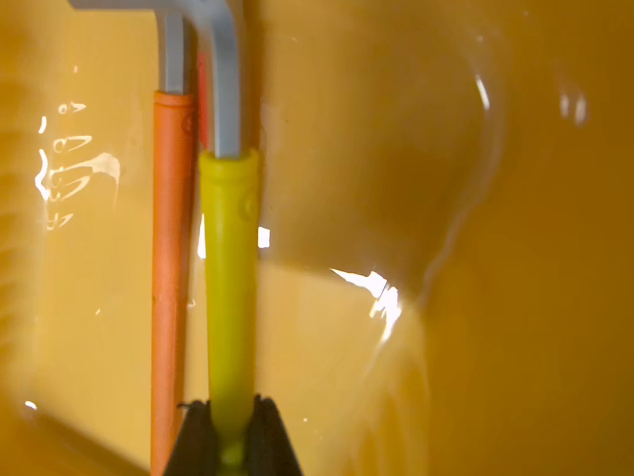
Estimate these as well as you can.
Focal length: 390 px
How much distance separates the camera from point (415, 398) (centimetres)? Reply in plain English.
Relative to the camera, point (415, 398) sits at a depth of 11.7 centimetres.
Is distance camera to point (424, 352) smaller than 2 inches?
No
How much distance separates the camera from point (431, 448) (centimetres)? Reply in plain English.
From the lens, point (431, 448) is about 10.5 centimetres away.
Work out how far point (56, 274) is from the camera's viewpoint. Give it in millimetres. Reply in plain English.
In camera coordinates, point (56, 274) has a depth of 137 millimetres.
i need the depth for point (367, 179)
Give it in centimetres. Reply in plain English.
Point (367, 179) sits 11.2 centimetres from the camera.
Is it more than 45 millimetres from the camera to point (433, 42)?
Yes
